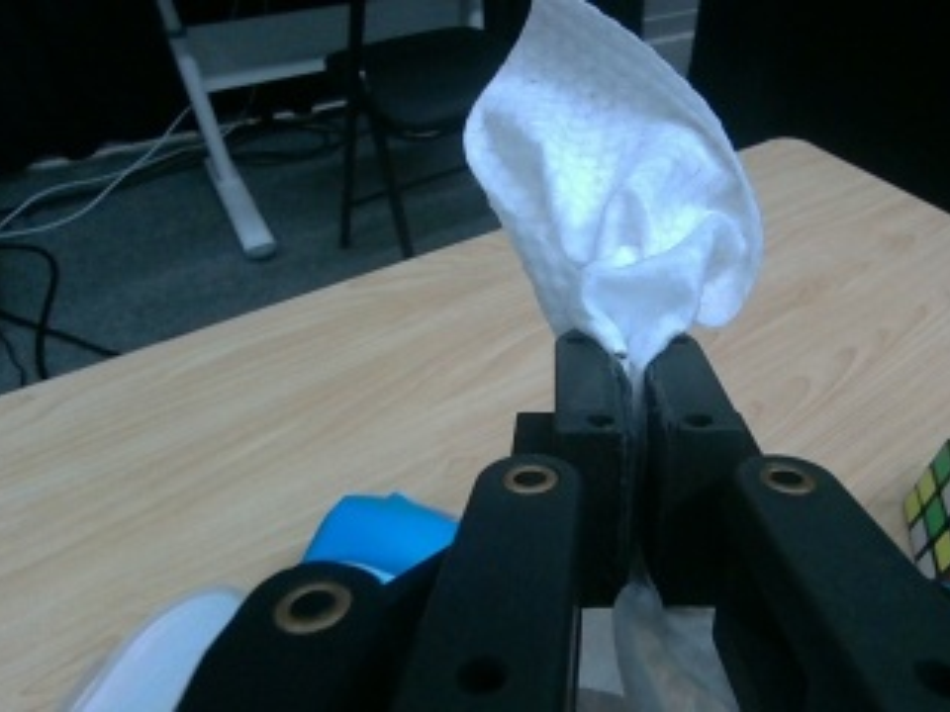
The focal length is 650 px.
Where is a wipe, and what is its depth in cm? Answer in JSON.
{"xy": [598, 146], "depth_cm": 11.7}
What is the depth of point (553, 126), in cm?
11.7
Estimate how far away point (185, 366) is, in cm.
40.3
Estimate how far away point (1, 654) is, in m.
0.277
